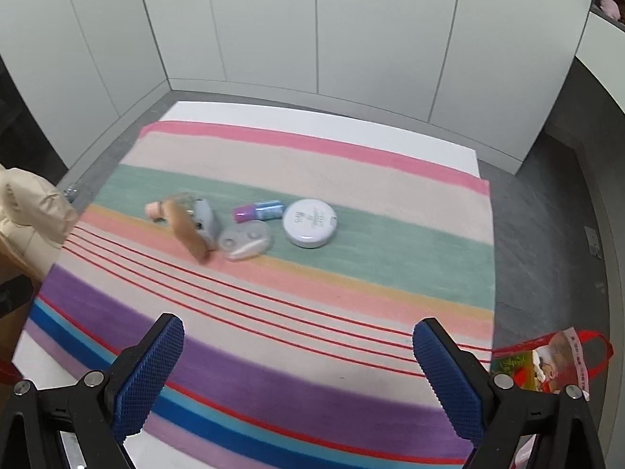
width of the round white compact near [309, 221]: 6 cm.
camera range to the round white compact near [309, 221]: 31 cm.
